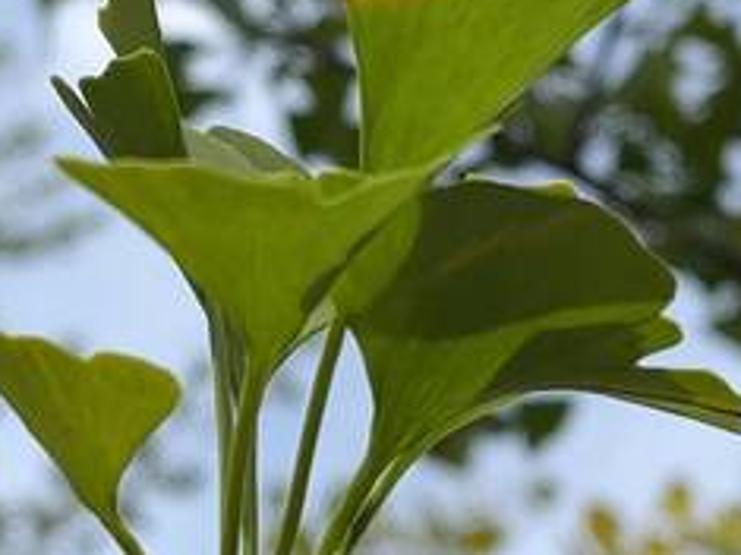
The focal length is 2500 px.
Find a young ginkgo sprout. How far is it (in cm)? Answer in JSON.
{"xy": [354, 253], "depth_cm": 26.2}
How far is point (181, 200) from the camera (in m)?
0.247
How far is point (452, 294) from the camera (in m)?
0.274
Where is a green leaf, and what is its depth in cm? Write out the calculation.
Position in the image: (253, 234)
Endpoints: (61, 165), (351, 250)
Apparent size = sqrt((351 - 61)^2 + (250 - 165)^2) = 302 px
True size: about 3.0 cm
Depth = focal length * true size / apparent size = 2500 * 3.0 / 302 = 24.8 cm
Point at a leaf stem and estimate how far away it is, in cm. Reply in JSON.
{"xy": [294, 502], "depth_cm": 27.5}
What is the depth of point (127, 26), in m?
0.286
